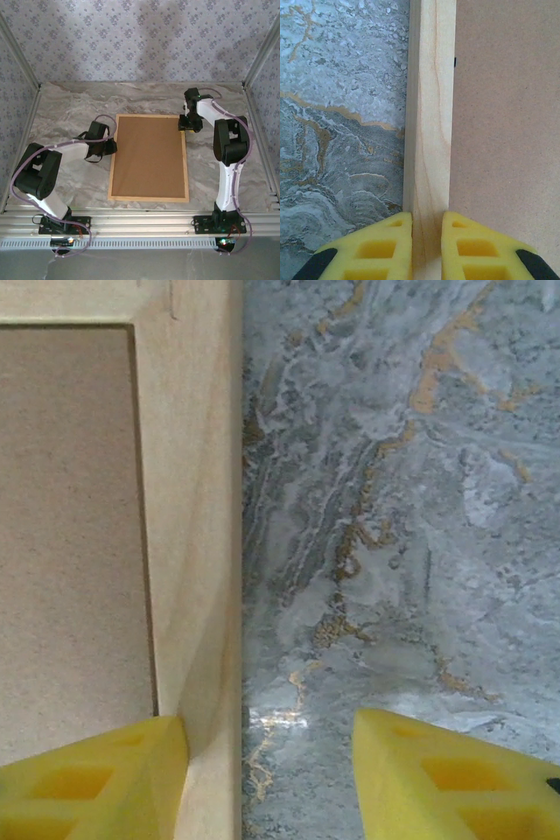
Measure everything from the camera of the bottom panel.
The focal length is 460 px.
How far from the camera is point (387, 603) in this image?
0.319 feet

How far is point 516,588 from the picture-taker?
0.095 meters

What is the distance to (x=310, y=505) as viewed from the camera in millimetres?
92

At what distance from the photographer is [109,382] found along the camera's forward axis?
81mm

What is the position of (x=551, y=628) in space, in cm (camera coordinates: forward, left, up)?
(9.7, -5.7, -1.4)

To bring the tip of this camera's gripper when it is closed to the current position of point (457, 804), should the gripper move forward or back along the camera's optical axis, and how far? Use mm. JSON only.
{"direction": "back", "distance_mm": 34}

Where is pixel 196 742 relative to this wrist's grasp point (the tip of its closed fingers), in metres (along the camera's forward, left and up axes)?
(0.011, 0.016, -0.007)

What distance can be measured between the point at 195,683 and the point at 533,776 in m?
0.064

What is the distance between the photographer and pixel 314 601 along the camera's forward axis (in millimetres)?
98

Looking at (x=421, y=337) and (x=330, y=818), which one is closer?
(x=421, y=337)

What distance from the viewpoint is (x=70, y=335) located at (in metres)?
0.078

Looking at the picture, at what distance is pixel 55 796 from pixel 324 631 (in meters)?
0.058

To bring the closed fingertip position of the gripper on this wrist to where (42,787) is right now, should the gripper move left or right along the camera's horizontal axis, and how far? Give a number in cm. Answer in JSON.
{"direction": "left", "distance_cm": 3.3}

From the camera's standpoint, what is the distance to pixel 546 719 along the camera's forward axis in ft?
0.340

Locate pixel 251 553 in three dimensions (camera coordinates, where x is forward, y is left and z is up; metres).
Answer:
(0.096, 0.006, 0.001)

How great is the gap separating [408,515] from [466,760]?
0.045 metres

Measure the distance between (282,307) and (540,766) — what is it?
0.086m

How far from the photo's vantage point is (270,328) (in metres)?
0.082

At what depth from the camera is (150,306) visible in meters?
0.076

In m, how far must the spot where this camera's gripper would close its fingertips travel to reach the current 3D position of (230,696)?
0.013

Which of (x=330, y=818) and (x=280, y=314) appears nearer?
(x=280, y=314)

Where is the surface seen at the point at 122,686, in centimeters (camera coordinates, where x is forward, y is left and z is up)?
(10.0, 3.5, -2.8)

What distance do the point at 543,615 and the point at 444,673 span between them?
0.024m

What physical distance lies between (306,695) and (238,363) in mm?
72

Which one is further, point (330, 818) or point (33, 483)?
point (330, 818)
